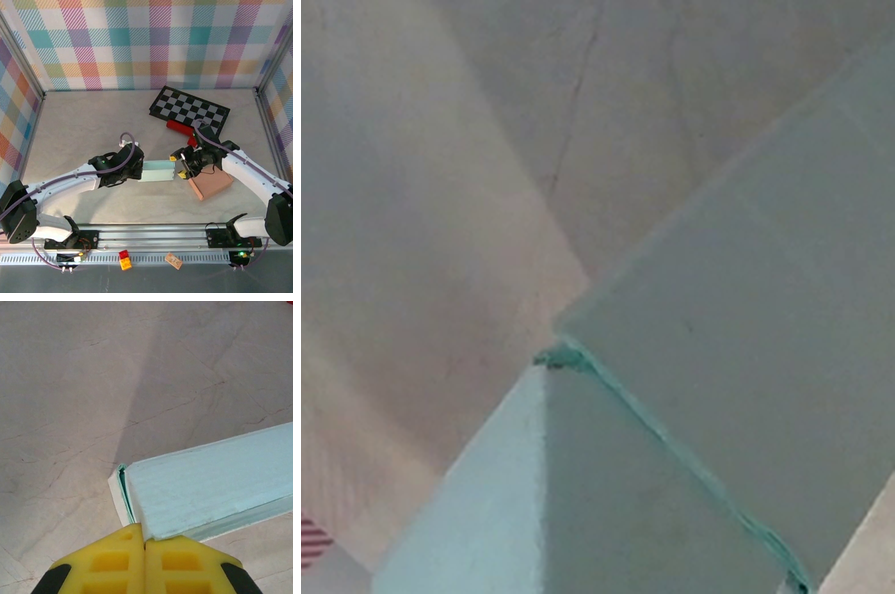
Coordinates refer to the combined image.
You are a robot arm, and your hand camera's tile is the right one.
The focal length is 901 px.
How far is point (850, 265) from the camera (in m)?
0.117
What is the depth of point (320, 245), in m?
0.347
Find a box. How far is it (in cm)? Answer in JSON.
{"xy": [790, 359], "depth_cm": 10.8}
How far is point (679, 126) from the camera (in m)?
0.206
